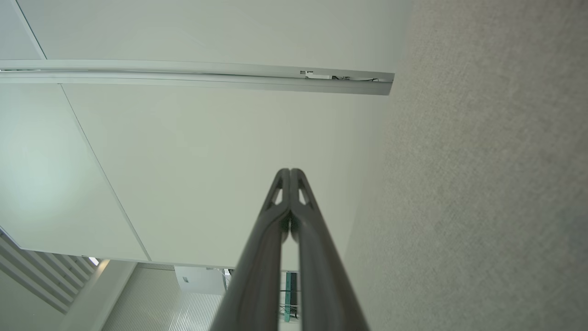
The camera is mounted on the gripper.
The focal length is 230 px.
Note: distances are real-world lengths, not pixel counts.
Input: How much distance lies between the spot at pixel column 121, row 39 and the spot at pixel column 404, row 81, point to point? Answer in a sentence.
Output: Taking depth into account, the spot at pixel column 121, row 39 and the spot at pixel column 404, row 81 are 28.8 inches apart.
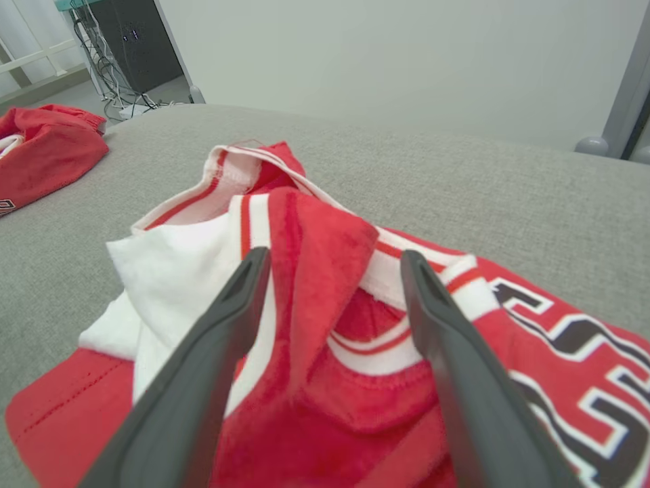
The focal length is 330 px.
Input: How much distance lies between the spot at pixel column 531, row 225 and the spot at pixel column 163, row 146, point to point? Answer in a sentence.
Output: Taking depth into account, the spot at pixel column 531, row 225 and the spot at pixel column 163, row 146 are 13.8 inches apart.
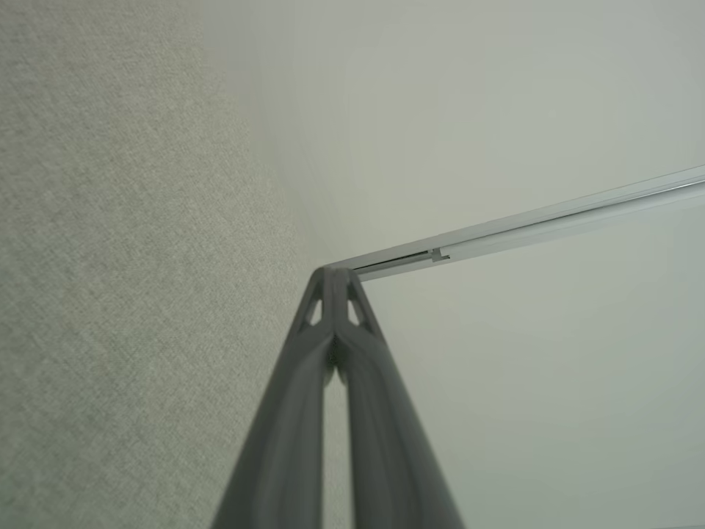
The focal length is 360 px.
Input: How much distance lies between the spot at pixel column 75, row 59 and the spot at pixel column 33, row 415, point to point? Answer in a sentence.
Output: Taking depth into account, the spot at pixel column 75, row 59 and the spot at pixel column 33, row 415 are 6.6 inches apart.
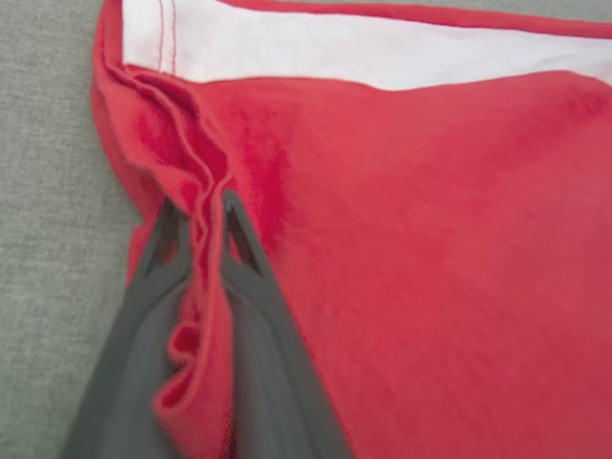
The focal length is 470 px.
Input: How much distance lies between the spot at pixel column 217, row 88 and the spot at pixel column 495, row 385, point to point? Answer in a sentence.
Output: Taking depth into account, the spot at pixel column 217, row 88 and the spot at pixel column 495, row 385 are 4.1 inches apart.
